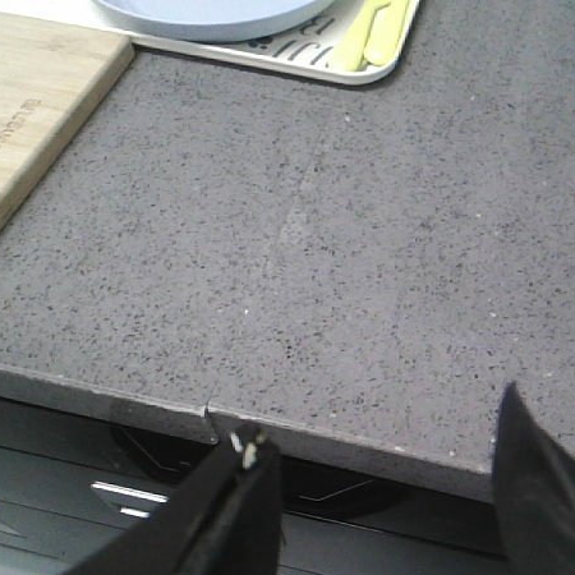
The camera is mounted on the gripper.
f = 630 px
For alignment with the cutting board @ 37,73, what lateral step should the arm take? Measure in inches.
left by 9.1

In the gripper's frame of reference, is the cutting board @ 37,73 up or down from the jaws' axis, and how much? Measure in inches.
up by 2.3

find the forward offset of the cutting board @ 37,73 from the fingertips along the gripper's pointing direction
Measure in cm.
35.7

